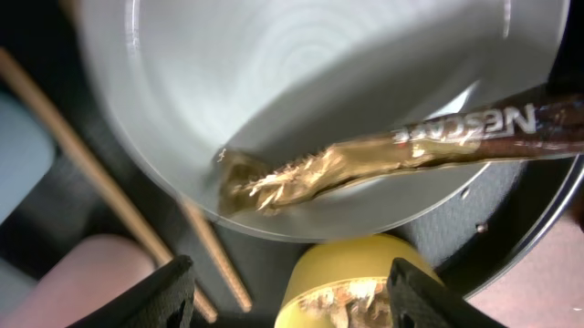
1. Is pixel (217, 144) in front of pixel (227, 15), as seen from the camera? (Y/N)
N
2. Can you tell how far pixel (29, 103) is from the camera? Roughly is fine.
Roughly 15 centimetres.
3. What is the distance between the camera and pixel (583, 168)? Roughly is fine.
Somewhere near 15 centimetres.
